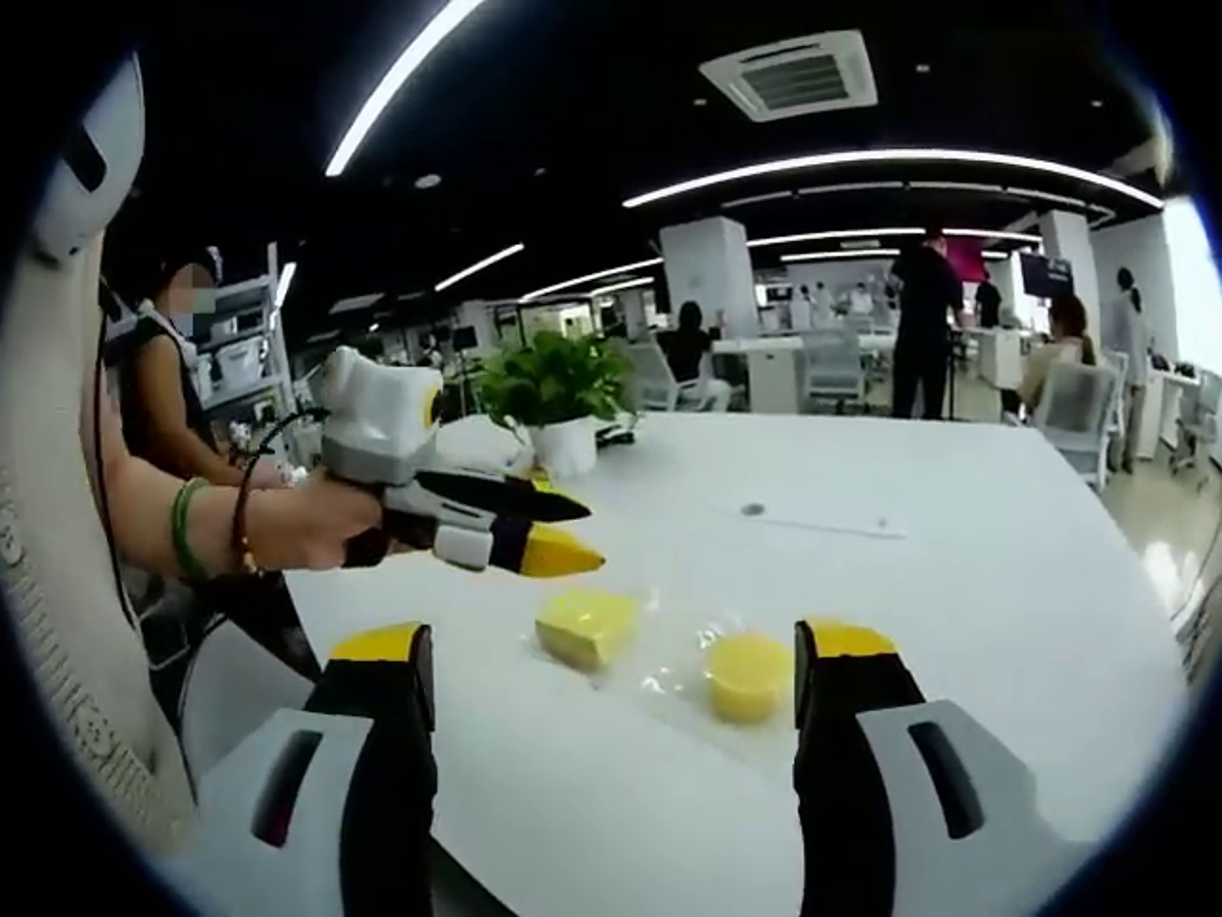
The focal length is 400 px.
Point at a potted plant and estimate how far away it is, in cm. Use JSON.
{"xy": [548, 386], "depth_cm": 77.9}
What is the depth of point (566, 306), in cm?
564.3
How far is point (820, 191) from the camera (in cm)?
399.5
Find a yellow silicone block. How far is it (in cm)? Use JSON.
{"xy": [583, 625], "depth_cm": 37.2}
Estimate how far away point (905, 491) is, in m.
0.553
